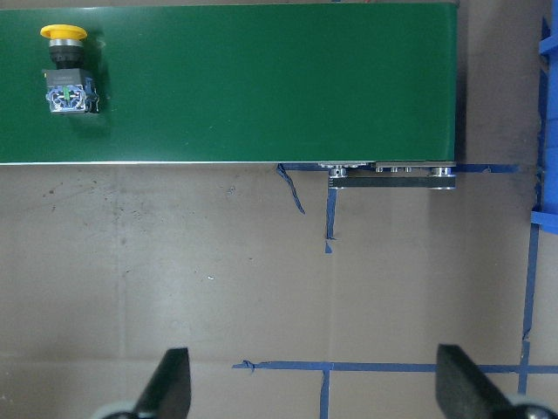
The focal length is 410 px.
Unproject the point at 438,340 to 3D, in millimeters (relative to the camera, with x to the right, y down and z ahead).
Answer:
(188, 157, 484)

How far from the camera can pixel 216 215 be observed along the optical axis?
1.562ft

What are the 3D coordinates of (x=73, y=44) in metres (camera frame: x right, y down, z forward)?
(-0.197, -0.157, 0.385)

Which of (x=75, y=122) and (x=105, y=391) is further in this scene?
(x=105, y=391)

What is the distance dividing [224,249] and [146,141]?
154 millimetres

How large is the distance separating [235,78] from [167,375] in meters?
0.325

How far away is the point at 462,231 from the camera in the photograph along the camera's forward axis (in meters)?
0.473

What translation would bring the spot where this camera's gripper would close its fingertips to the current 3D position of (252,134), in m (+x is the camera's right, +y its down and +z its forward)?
(-0.040, -0.131, 0.238)

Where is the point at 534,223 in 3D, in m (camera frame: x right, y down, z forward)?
(0.296, 0.017, 0.470)

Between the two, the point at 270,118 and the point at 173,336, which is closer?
the point at 270,118

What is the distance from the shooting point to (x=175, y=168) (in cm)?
47.3

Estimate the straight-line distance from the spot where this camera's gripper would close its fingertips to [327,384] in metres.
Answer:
0.367

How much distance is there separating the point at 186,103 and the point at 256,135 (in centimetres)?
7.6

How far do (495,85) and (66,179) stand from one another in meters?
0.506

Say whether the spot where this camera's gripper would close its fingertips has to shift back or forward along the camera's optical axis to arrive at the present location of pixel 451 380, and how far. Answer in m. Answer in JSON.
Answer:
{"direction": "back", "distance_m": 0.028}

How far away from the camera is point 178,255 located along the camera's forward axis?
48.1 cm

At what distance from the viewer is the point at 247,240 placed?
0.478 metres

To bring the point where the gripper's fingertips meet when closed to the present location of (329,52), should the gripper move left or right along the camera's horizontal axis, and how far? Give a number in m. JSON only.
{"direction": "right", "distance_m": 0.035}

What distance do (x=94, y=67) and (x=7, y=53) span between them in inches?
3.50

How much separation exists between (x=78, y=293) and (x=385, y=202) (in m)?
0.382

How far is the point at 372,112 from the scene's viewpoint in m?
0.395

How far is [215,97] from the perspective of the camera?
0.397 metres

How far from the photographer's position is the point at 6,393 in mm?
499

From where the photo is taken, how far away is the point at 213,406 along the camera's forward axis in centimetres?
49.6

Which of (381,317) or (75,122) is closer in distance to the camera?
(75,122)
